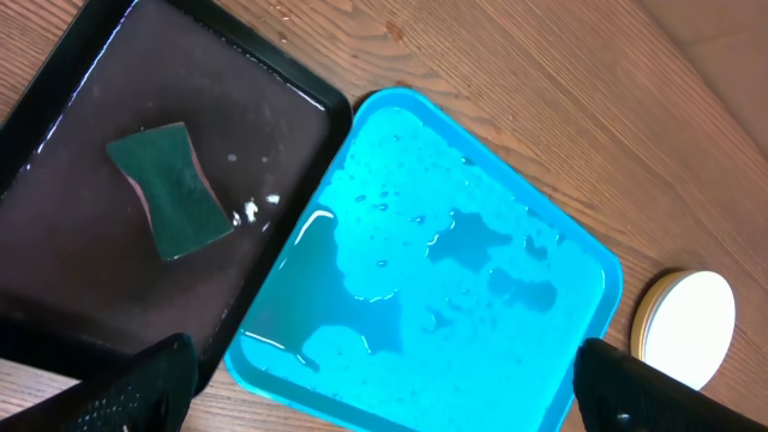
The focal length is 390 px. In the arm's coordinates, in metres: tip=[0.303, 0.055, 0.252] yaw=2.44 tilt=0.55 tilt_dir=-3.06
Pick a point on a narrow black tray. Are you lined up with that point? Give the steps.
Narrow black tray: pixel (76, 355)
Going straight down, the gripper lands at: (263, 232)
Error right in the picture: about -0.131 m
Error up in the picture: about -0.083 m
Picture right, in the arm's axes = (cos(yaw), sin(yaw)) = (cos(2.44), sin(2.44)) = (-0.764, 0.645)
Picture up, in the arm's axes = (-sin(yaw), cos(yaw)) = (-0.645, -0.764)
Move = error right * picture right + error up * picture up = -0.131 * (-0.764, 0.645) + (-0.083) * (-0.645, -0.764) = (0.154, -0.021) m
Target = tip + move = (0.303, 0.055) + (0.154, -0.021) = (0.457, 0.034) m
Length of the move = sqrt(0.154^2 + (-0.021)^2) = 0.155 m
Lined up (within 0.02 m)? 0.155 >= 0.02, so no
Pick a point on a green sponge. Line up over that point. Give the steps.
Green sponge: pixel (153, 156)
Going straight down, the gripper lands at: (263, 232)
Error right in the picture: about -0.077 m
Error up in the picture: about 0.059 m
Picture right, in the arm's axes = (cos(yaw), sin(yaw)) = (cos(2.44), sin(2.44)) = (-0.764, 0.645)
Picture up, in the arm's axes = (-sin(yaw), cos(yaw)) = (-0.645, -0.764)
Move = error right * picture right + error up * picture up = -0.077 * (-0.764, 0.645) + 0.059 * (-0.645, -0.764) = (0.021, -0.095) m
Target = tip + move = (0.303, 0.055) + (0.021, -0.095) = (0.324, -0.040) m
Length of the move = sqrt(0.021^2 + (-0.095)^2) = 0.097 m
Lined up before moving (within 0.02 m)? 0.097 >= 0.02, so no
